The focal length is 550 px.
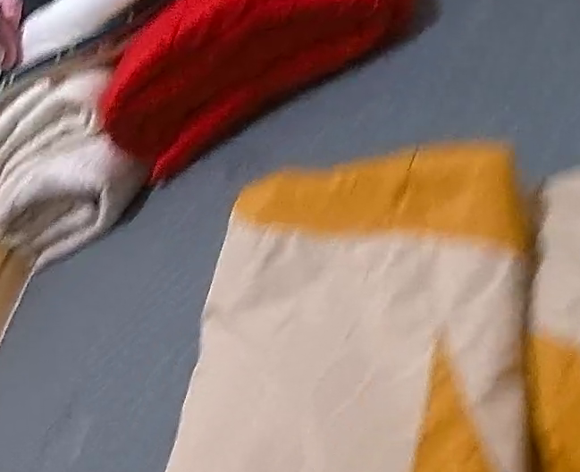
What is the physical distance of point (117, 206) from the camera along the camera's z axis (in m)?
1.090

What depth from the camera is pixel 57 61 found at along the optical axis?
39.81 inches

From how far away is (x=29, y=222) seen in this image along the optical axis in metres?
1.238

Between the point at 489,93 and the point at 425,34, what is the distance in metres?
0.254

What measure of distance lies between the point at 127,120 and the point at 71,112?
20.0 cm

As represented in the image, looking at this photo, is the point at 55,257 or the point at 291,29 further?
the point at 55,257

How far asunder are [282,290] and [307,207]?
0.224 feet

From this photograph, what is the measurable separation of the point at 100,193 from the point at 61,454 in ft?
1.703

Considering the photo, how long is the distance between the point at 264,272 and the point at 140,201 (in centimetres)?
77.5

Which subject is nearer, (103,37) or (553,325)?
(553,325)

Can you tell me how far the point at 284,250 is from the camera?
410 millimetres

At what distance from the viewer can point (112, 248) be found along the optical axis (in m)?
1.068

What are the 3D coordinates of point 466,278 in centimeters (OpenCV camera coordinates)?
(9.9, 2.3, 29.6)

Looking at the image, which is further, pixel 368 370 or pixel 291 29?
pixel 291 29

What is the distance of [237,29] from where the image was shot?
778 millimetres

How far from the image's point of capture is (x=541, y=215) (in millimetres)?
312

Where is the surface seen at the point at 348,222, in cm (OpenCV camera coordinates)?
(4.1, -1.0, 38.7)

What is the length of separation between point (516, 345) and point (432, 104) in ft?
1.355

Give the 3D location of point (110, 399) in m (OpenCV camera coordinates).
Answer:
(-0.251, 0.200, 0.689)

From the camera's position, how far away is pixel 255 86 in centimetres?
88.1

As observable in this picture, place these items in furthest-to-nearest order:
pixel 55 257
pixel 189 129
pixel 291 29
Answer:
pixel 55 257 → pixel 189 129 → pixel 291 29

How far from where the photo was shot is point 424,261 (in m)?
0.325

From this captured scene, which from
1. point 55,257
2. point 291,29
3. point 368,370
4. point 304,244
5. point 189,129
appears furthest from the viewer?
point 55,257
